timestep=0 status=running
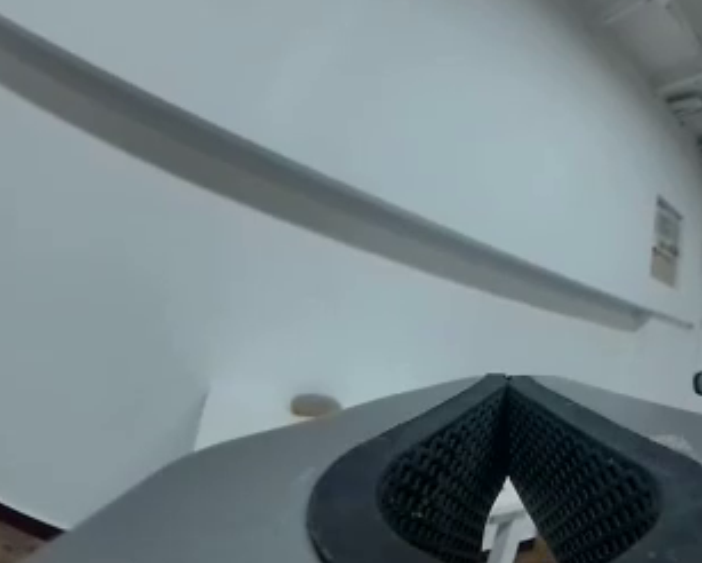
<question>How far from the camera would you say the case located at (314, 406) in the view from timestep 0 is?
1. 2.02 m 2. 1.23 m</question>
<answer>2.</answer>
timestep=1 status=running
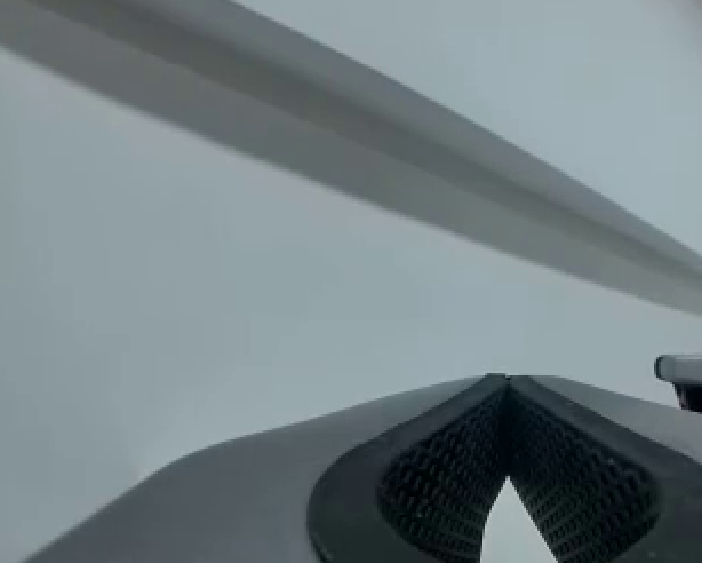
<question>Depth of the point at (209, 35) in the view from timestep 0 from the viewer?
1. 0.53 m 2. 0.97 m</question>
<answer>2.</answer>
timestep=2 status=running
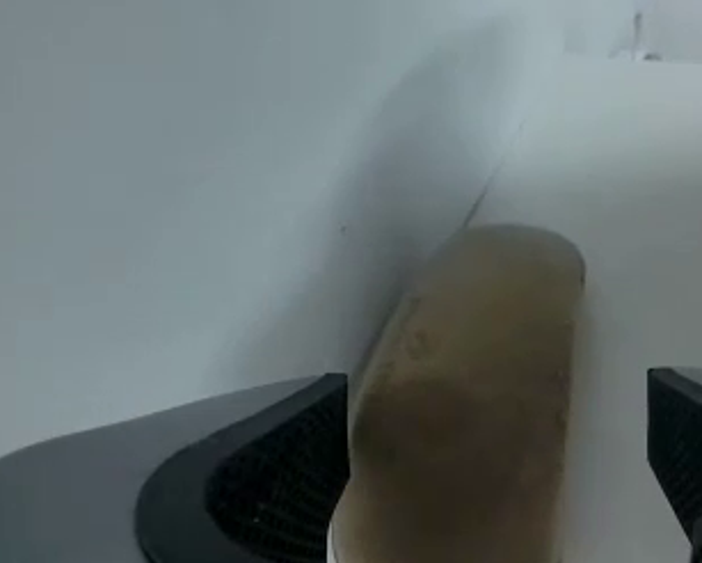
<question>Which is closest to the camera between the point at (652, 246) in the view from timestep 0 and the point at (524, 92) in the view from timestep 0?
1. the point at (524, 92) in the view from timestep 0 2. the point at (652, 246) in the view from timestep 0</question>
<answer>1.</answer>
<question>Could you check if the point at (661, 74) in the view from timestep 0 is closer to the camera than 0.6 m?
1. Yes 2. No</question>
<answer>2.</answer>
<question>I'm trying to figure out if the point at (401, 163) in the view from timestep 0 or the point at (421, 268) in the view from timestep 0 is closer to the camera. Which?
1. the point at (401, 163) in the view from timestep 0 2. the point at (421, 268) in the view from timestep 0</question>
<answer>1.</answer>
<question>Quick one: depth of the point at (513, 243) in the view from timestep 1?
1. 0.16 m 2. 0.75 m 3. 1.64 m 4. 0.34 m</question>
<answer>2.</answer>
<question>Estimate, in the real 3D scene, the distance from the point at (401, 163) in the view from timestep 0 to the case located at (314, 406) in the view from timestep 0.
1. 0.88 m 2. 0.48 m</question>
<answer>1.</answer>
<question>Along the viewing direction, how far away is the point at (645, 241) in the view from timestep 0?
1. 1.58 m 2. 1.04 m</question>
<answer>1.</answer>
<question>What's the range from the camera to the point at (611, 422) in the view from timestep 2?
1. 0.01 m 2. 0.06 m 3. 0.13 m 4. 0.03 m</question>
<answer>3.</answer>
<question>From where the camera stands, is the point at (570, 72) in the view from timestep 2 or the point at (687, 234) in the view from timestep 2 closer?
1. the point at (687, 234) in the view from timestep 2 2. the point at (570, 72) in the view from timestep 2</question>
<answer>1.</answer>
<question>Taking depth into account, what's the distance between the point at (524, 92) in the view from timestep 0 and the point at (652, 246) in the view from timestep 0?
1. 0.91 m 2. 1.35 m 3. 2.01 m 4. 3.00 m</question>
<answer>2.</answer>
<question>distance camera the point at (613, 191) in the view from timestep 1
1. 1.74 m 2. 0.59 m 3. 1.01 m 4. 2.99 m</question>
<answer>2.</answer>
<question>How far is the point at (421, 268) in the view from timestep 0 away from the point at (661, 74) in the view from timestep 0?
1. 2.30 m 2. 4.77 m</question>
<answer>1.</answer>
